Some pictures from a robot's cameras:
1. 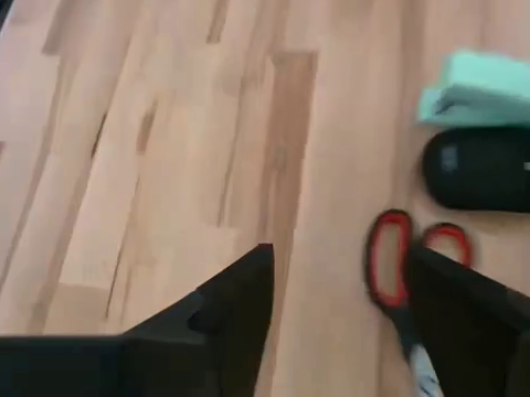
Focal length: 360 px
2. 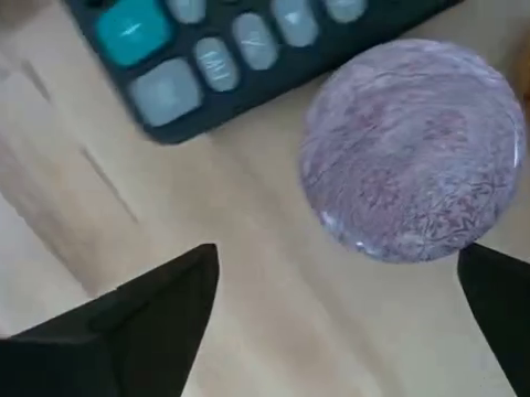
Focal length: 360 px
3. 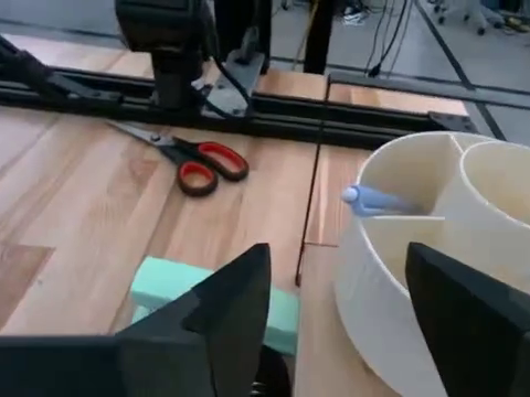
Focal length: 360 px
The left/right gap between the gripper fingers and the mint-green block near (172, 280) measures 0.10 m to the left.
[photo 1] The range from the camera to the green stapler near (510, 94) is 0.23 m.
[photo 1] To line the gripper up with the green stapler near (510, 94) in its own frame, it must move 0.04 m up.
